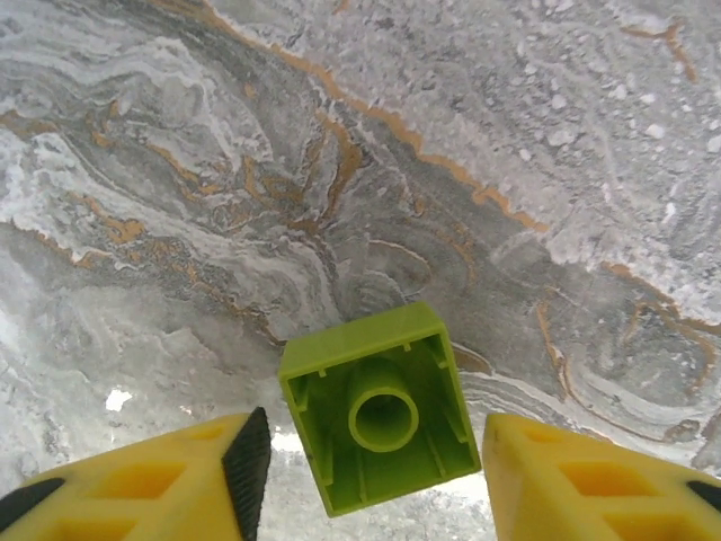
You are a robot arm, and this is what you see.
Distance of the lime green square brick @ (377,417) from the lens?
Approximately 9.1 centimetres
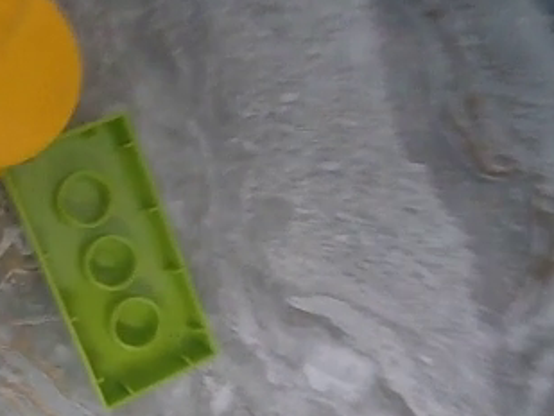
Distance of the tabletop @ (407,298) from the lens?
Approximately 21.6 centimetres
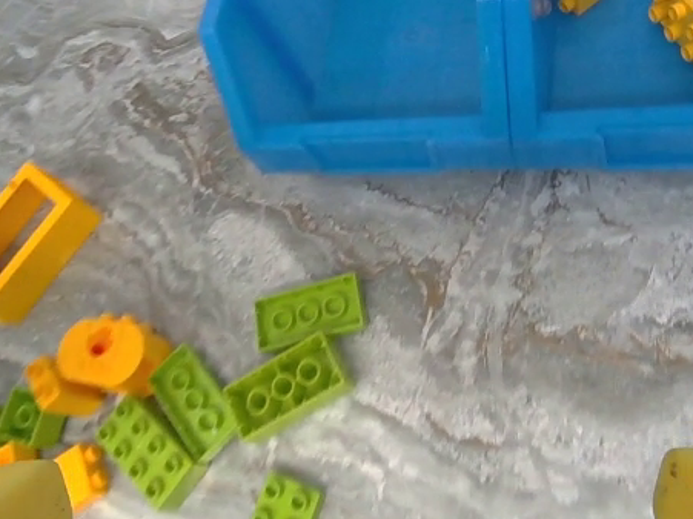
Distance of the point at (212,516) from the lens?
Approximately 32.9 centimetres
